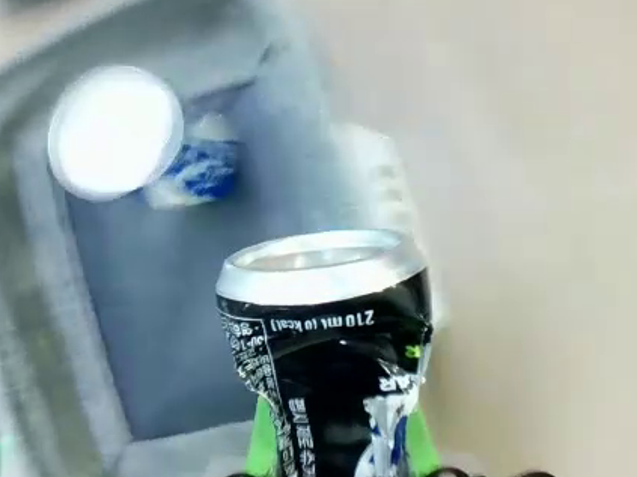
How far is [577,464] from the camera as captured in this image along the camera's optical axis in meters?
0.300

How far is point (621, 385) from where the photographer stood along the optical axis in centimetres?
29.8

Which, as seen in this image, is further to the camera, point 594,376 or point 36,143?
point 36,143

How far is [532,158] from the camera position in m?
0.309

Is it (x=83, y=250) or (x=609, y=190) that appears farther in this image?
(x=83, y=250)

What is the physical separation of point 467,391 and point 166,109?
0.234m

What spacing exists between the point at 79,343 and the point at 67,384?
0.029m

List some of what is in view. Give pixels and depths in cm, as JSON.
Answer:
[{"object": "grey basket", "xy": [14, 274], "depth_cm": 30.6}, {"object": "crushed black can", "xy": [326, 394], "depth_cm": 10.9}]

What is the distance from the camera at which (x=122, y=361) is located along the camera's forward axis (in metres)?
0.335

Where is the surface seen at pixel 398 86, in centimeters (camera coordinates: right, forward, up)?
(4.8, 32.2, 9.4)

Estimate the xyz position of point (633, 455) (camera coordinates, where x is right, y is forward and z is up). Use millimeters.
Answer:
(207, 294, -140)

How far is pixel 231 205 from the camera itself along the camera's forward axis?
327mm

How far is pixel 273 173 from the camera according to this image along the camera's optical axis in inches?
12.73

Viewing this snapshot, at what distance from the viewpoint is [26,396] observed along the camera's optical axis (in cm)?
27.8

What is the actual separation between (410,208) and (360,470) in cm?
22.5

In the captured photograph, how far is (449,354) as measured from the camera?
0.314 m

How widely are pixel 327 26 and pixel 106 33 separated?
0.137 m
